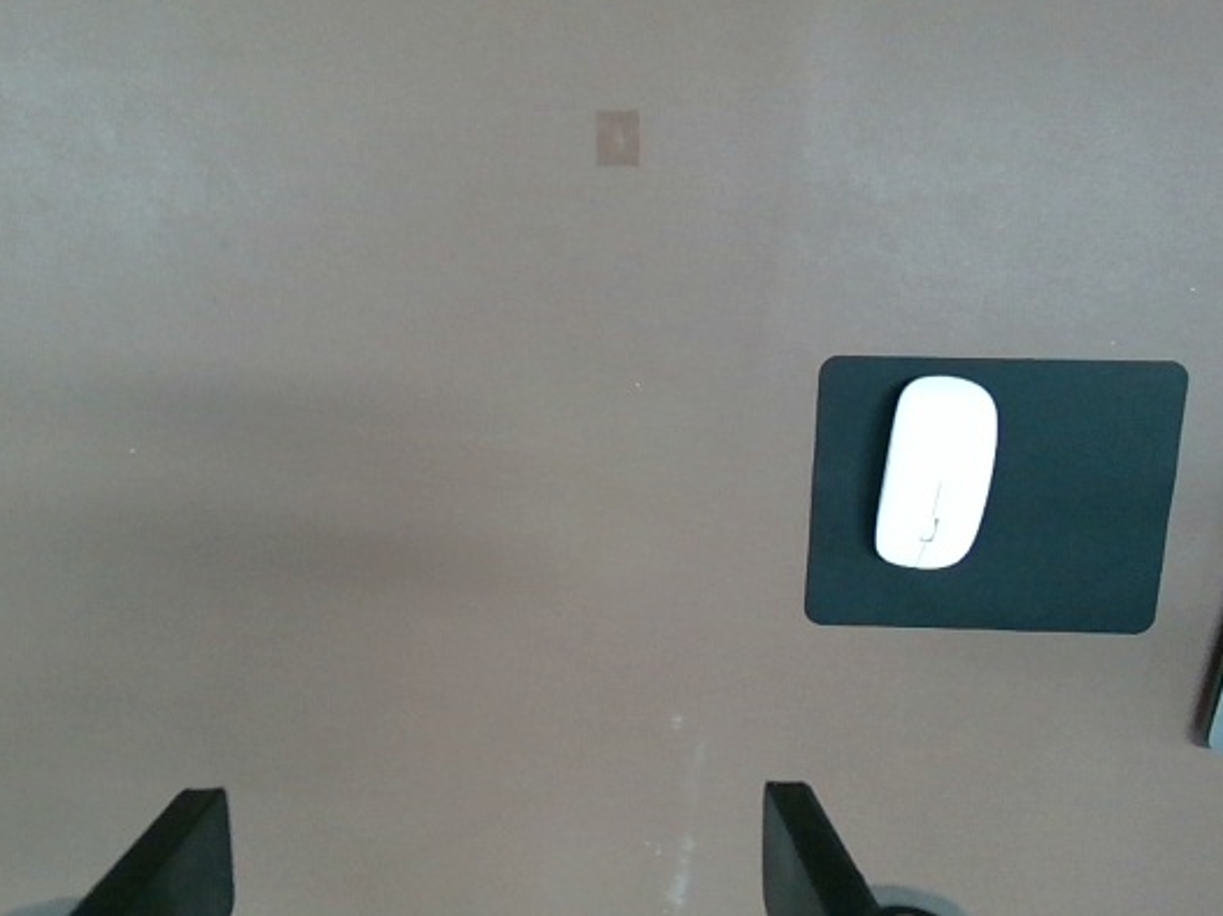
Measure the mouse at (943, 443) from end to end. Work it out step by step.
Physical size ≈ 11.1 cm
Endpoints: (921, 567), (955, 377)
Size in pixels = √((955 - 921)² + (567 - 377)²) = 193 px
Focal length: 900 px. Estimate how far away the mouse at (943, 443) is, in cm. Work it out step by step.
Distance = focal length · physical size / size in pixels = 900 · 11.1 / 193 = 51.8 cm
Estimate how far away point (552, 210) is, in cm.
51.2
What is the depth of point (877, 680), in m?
0.551
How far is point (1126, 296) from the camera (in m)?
0.500
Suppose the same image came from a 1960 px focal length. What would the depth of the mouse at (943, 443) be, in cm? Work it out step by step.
Distance = focal length · physical size / size in pixels = 1960 · 11.1 / 193 = 112.7 cm
